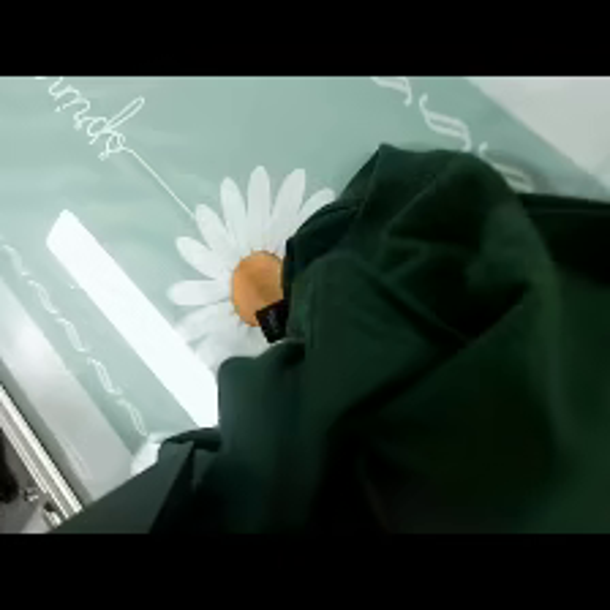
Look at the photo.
Taking depth into account, the spot at pixel (224,290) and the spot at pixel (232,219) are 3.8cm apart.
Taking depth into account, the spot at pixel (546,145) and the spot at pixel (47,368) are 33.6cm apart.
The spot at pixel (96,148) is at a depth of 39.0cm.
Of the spot at pixel (232,219) and the spot at pixel (546,145), the one in front from the camera's view is the spot at pixel (546,145).
Relative to the camera, the spot at pixel (208,170) sits at a depth of 34.1cm.
The spot at pixel (224,290) lies at roughly 34.0cm from the camera.
The spot at pixel (47,368) has a depth from the camera of 43.5cm.
